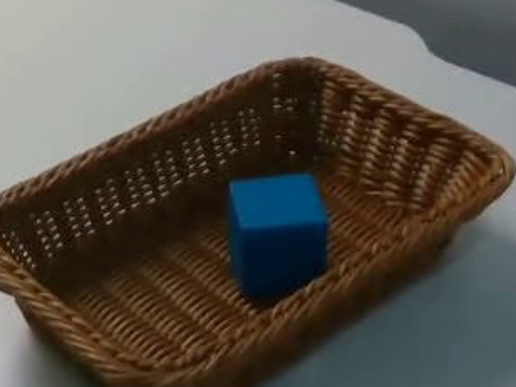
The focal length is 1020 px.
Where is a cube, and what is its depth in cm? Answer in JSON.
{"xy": [277, 233], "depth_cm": 57.6}
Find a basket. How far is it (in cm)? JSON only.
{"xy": [94, 248], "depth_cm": 64.0}
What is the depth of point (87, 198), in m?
0.63
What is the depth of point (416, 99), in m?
0.77
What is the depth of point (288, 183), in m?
0.60
